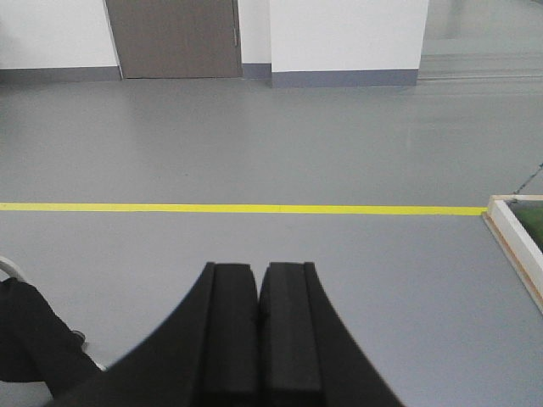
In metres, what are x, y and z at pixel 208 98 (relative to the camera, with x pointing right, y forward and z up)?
(-0.348, 2.783, 0.570)

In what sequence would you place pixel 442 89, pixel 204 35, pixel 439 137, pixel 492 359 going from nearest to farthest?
1. pixel 492 359
2. pixel 439 137
3. pixel 442 89
4. pixel 204 35

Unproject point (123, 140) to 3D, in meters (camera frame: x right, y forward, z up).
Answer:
(-0.750, 2.306, 0.243)

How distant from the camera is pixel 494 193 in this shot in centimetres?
168.2

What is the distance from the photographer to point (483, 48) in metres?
2.77

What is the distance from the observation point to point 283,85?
285.9 centimetres

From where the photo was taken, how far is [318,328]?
102mm

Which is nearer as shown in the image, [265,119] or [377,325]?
[377,325]

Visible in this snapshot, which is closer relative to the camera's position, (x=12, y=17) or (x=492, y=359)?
(x=492, y=359)

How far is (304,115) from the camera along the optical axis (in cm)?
245.0

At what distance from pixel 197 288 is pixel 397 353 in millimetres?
1119

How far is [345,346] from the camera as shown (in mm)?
98

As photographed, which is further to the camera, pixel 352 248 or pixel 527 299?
pixel 352 248

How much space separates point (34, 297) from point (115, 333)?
0.51 m

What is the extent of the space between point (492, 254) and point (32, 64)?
3.30 metres

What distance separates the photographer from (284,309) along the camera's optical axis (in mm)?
107

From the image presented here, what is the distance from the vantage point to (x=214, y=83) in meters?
3.04

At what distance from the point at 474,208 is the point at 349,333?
168.9 centimetres

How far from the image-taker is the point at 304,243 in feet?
4.86

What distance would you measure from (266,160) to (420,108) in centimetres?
103.8

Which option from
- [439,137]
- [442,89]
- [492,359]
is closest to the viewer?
[492,359]

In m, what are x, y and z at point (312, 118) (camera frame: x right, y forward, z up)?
(0.296, 2.407, 0.382)

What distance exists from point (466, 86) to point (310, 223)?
1.74 metres
